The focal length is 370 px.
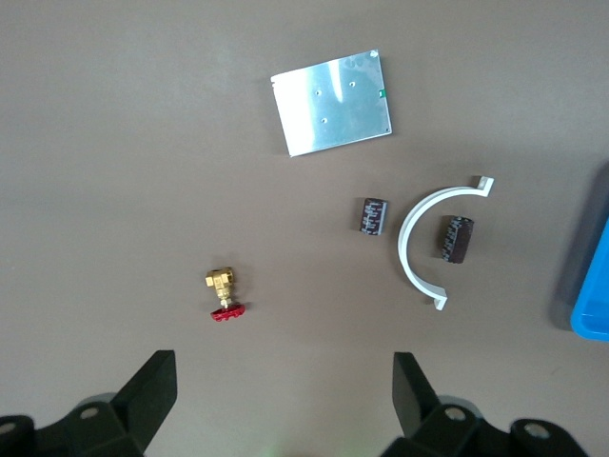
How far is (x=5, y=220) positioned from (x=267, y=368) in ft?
1.542

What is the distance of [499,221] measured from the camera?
518mm

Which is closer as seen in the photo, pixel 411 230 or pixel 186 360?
pixel 411 230

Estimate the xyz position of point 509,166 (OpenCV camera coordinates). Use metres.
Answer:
(0.273, -0.090, 0.494)

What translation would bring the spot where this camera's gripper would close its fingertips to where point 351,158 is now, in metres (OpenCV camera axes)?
(0.071, -0.164, 0.340)

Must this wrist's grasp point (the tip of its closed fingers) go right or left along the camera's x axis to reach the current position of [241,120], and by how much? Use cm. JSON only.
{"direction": "left", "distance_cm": 7.9}

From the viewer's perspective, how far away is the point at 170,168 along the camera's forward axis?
52.1cm

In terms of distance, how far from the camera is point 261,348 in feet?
1.981

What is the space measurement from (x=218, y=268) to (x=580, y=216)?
1.725ft

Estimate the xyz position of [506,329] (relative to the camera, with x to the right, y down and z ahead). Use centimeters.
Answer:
(30.9, 15.1, 56.8)

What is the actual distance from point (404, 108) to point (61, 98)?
46.5 cm

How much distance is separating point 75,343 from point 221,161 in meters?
0.410

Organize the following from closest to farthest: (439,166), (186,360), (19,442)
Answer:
(19,442), (439,166), (186,360)

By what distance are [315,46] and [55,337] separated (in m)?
0.621

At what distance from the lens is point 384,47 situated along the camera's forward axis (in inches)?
18.09

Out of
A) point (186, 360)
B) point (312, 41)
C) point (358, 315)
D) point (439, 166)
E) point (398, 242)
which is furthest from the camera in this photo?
point (186, 360)

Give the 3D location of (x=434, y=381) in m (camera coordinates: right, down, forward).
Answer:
(0.209, 0.245, 0.603)

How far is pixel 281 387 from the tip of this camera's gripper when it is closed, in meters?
0.502

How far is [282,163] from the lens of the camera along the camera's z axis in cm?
51.1

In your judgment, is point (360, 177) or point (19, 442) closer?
point (19, 442)

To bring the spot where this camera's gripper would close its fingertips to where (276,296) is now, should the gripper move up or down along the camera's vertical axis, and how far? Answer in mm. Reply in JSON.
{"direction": "down", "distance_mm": 37}

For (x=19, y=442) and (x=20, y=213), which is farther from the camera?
(x=20, y=213)

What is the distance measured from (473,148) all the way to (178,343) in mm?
540

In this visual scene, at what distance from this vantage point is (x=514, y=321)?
0.562 m

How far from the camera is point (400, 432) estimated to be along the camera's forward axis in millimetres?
640

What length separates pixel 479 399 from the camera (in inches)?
23.95

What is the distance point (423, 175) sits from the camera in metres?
0.505
